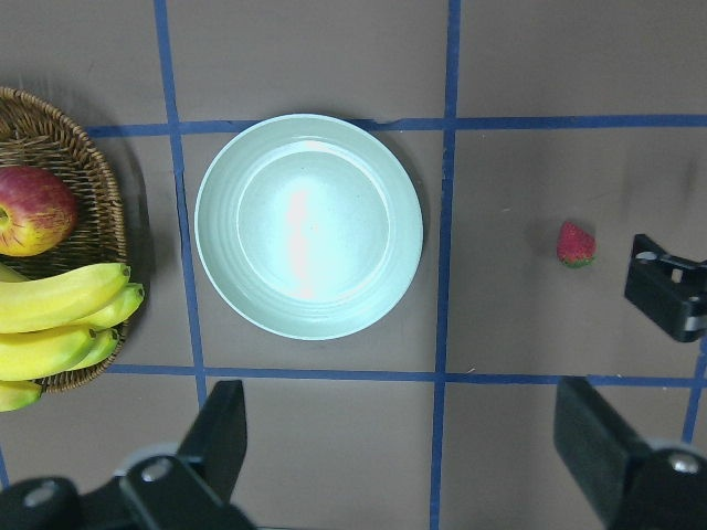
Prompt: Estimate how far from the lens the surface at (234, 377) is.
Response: 51.6 cm

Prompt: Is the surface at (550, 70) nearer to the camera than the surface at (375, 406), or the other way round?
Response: the surface at (550, 70)

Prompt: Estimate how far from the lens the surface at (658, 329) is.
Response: 46.9 cm

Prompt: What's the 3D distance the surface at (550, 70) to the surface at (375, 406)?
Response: 34.3 cm

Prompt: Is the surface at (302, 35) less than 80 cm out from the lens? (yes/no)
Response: yes

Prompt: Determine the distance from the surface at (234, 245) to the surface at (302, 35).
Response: 18.8 cm

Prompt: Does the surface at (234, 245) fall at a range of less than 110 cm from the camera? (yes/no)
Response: yes

